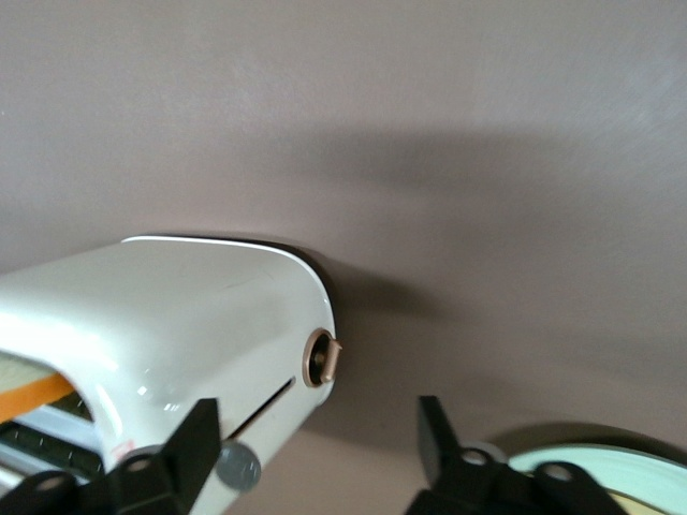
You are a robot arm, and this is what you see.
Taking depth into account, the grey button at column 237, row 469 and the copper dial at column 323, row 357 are 10.7 cm apart.
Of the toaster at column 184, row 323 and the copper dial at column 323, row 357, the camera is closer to the toaster.
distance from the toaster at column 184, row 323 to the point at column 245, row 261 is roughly 8.6 cm
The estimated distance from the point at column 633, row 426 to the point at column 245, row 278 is 25.7 cm.
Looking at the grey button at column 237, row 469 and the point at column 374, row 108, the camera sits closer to the grey button at column 237, row 469.
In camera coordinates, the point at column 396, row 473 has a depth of 33.4 cm.
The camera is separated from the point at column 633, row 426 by 25.2 cm.
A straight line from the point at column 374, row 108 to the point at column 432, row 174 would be 5.7 cm long.
